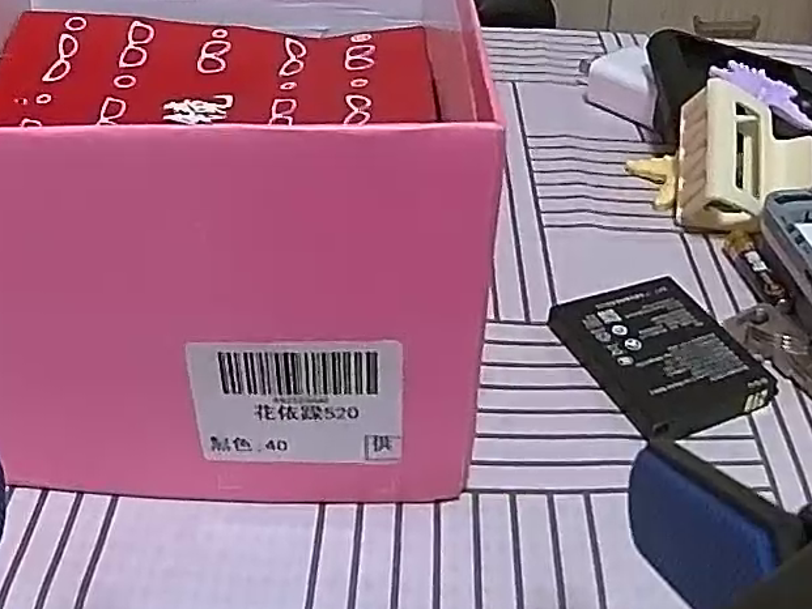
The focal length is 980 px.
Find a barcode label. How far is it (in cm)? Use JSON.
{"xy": [283, 403], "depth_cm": 23.0}
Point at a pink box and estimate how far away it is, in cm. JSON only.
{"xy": [21, 290], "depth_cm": 21.6}
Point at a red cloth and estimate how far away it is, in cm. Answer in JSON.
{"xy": [72, 65], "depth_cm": 44.1}
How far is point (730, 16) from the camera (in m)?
1.239
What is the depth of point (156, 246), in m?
0.207
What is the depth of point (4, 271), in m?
0.213
